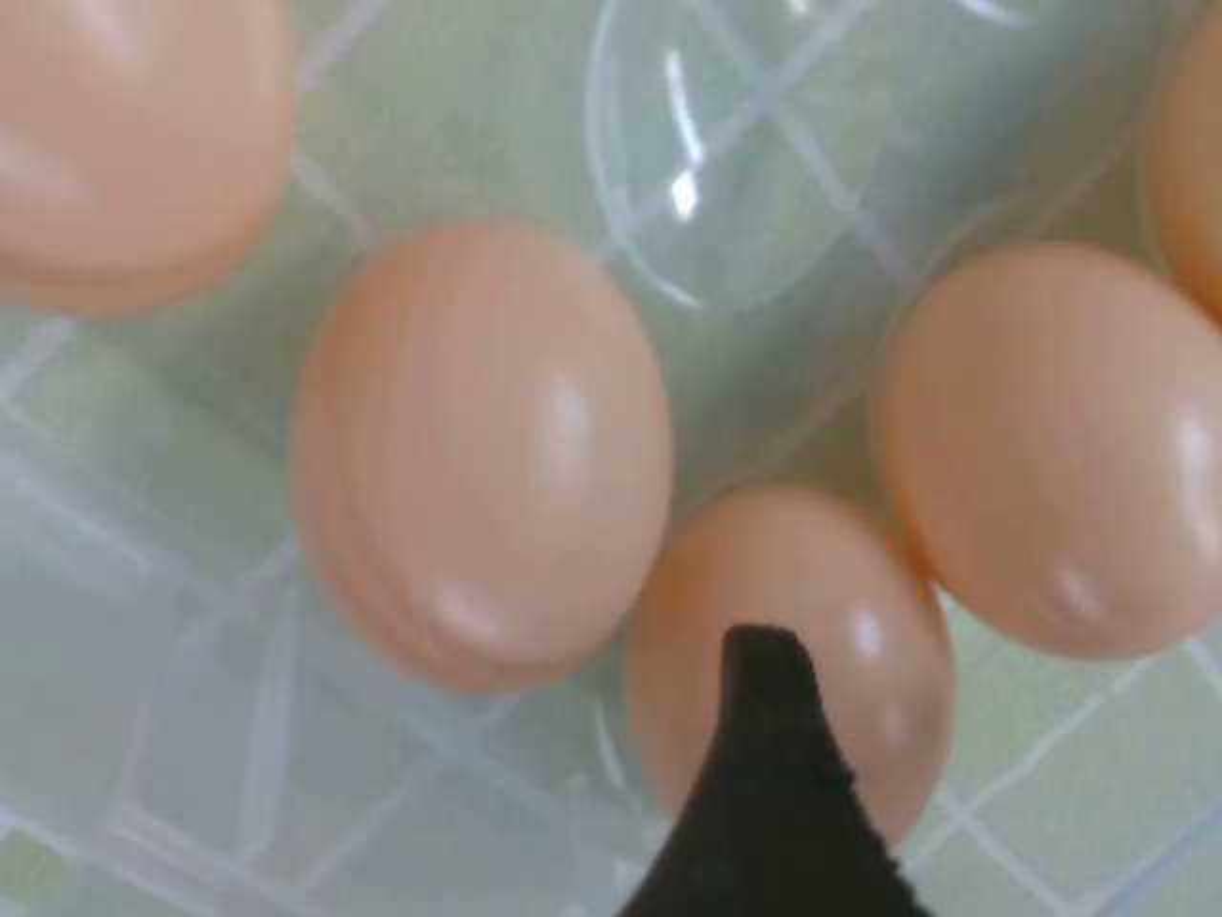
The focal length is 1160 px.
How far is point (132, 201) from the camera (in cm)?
10.0
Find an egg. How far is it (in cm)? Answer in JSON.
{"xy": [1051, 415], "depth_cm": 12.2}
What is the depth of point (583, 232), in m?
0.137
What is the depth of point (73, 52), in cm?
9.3
